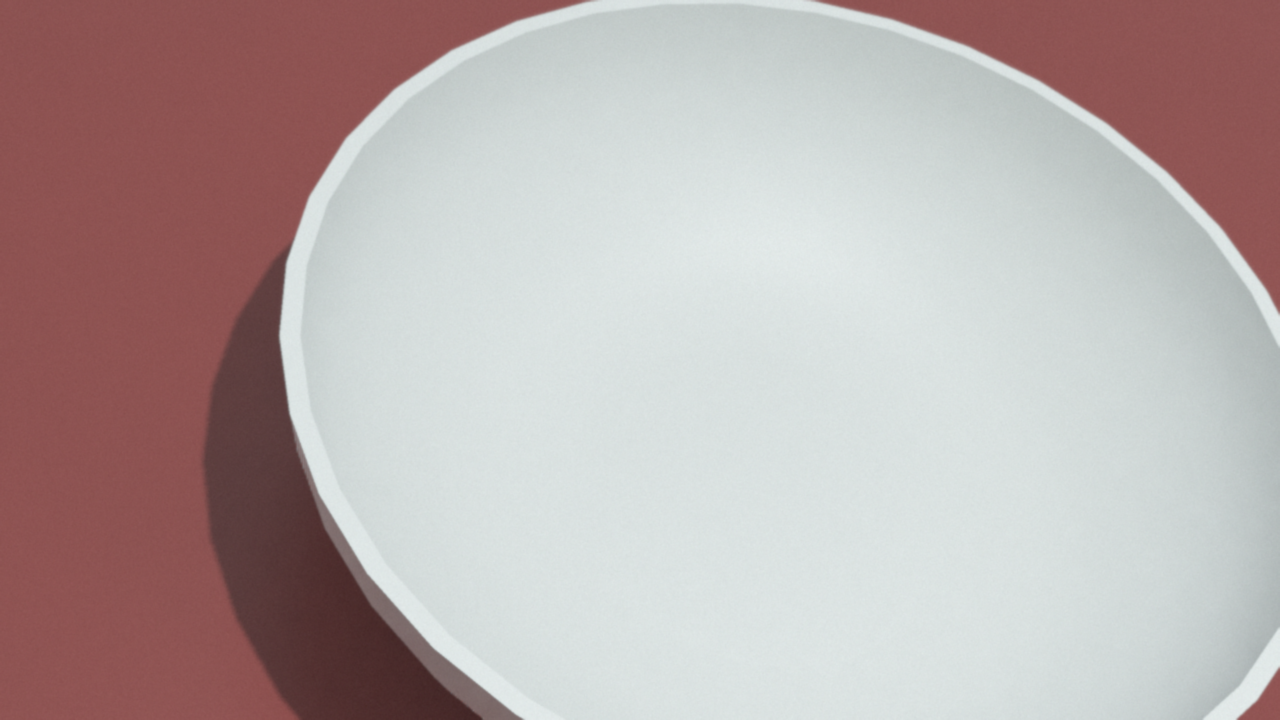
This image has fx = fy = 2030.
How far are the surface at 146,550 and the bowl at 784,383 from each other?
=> 11.6 cm
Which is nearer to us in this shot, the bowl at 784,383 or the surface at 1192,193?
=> The bowl at 784,383
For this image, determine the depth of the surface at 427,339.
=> 34.4 cm
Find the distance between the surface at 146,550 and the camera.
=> 32.5 cm
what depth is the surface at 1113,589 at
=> 33.9 cm
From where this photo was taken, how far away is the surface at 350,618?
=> 32.4 cm
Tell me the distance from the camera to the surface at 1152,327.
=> 36.1 cm
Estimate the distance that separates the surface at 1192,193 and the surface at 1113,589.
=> 12.0 cm
